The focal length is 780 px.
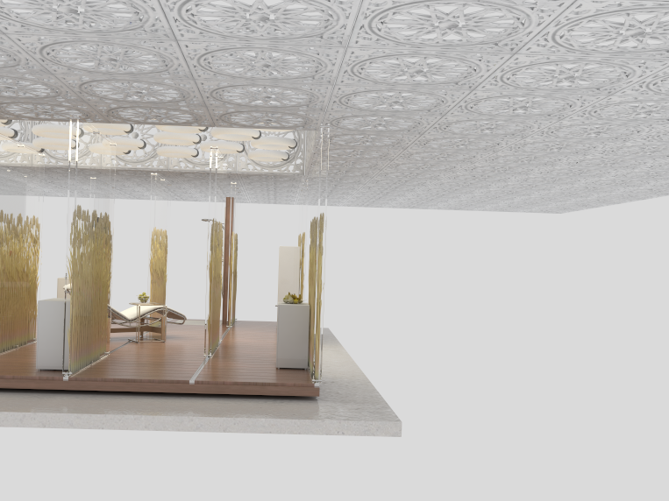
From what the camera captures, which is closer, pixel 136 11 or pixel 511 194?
pixel 136 11

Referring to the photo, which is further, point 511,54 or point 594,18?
point 511,54

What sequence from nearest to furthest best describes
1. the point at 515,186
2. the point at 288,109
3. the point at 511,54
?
1. the point at 511,54
2. the point at 288,109
3. the point at 515,186

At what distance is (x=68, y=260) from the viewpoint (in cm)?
762

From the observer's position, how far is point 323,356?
11495mm

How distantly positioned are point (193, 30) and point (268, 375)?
13.3 feet

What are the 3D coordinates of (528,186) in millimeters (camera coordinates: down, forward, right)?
(-1217, 14940, 3660)

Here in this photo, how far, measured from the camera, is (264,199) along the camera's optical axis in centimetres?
1986

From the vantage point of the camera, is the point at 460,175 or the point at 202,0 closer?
the point at 202,0

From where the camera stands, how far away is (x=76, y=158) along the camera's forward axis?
7.65 meters

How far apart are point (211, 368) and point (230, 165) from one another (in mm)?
6221

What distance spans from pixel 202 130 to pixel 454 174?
4.76 m

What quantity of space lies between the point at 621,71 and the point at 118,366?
579cm

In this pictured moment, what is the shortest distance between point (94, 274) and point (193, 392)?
6.27 ft

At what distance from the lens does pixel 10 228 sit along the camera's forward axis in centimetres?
936

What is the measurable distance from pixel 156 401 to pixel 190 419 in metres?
0.79

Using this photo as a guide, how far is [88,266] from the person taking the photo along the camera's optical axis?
820cm

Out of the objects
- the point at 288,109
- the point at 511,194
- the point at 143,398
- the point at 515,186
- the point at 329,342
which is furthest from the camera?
the point at 511,194

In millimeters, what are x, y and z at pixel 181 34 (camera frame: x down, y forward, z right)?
(-1526, 5478, -1085)

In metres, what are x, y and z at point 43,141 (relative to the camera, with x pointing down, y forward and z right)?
(-1.77, 12.42, -4.72)

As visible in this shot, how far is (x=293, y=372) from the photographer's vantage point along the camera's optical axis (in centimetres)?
849

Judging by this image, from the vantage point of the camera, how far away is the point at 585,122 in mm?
8394

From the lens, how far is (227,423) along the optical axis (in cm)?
673
